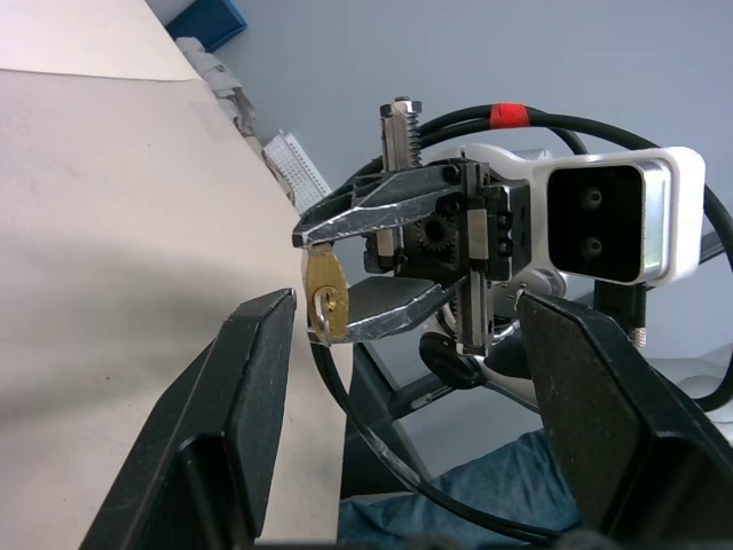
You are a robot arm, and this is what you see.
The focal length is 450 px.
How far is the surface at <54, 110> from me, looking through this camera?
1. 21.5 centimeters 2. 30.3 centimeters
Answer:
2. 30.3 centimeters
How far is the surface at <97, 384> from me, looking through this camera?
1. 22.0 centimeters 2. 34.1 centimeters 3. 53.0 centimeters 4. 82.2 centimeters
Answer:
1. 22.0 centimeters
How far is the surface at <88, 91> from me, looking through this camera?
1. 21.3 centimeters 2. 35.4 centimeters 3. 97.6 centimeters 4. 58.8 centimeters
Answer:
2. 35.4 centimeters
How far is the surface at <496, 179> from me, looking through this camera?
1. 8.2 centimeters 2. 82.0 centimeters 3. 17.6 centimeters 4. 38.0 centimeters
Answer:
3. 17.6 centimeters
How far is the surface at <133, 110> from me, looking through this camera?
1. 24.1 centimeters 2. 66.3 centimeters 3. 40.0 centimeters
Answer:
3. 40.0 centimeters
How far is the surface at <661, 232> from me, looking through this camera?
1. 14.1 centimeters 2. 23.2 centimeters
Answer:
1. 14.1 centimeters
